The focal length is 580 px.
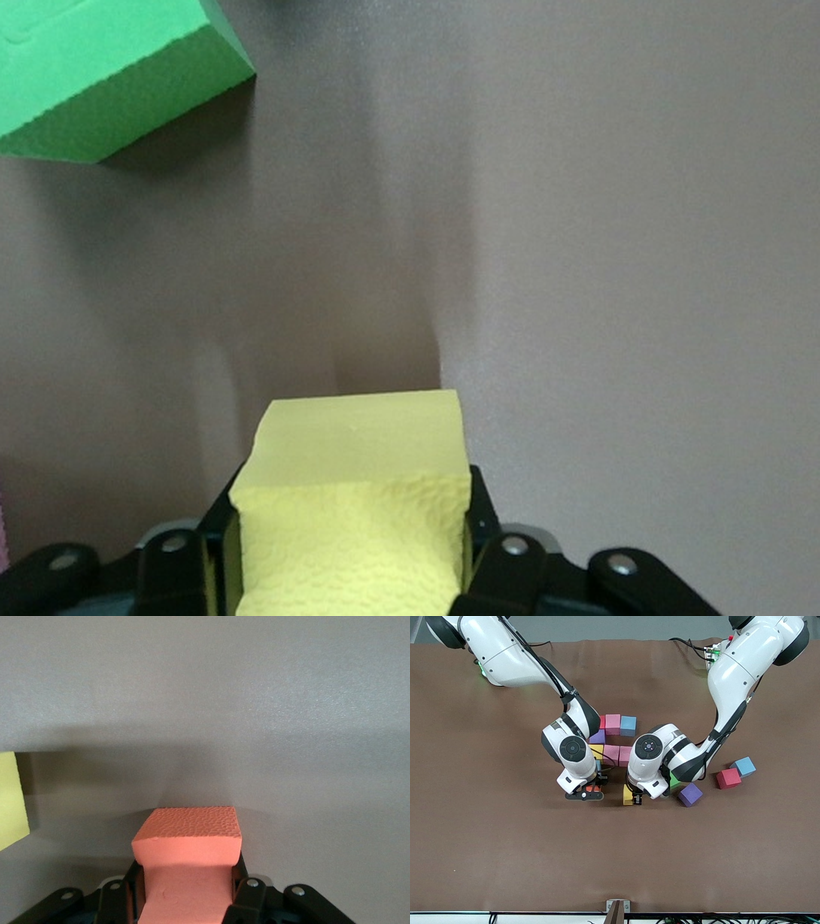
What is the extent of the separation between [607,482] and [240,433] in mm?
137

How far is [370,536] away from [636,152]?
5.87 inches

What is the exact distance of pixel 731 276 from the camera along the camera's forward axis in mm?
207

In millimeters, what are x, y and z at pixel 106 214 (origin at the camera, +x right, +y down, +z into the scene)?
(-98, -30, 183)

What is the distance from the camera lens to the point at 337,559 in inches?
4.99

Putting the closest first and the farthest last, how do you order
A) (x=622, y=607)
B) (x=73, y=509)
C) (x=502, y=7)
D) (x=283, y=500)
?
(x=622, y=607)
(x=283, y=500)
(x=502, y=7)
(x=73, y=509)

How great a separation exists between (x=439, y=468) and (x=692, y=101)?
0.495ft

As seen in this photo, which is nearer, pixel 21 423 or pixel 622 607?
pixel 622 607

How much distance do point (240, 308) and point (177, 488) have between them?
0.232 ft

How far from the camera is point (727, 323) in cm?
21.1

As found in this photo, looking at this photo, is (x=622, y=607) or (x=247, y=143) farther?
(x=247, y=143)

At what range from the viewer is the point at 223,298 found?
19.2 centimetres

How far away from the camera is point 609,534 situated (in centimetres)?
22.4

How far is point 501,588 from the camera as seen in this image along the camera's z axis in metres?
0.092

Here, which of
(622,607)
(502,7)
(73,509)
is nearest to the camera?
(622,607)

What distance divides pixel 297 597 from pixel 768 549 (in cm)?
20.0

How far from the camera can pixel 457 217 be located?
0.635 feet

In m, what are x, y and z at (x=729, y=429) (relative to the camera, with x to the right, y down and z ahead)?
(0.120, 0.046, 0.220)

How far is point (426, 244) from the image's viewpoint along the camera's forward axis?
19.5 centimetres

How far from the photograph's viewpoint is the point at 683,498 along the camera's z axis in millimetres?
224

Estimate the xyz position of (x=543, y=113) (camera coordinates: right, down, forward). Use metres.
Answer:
(0.044, -0.064, 0.189)

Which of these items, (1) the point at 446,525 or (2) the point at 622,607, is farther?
(1) the point at 446,525

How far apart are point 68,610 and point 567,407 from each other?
0.164m
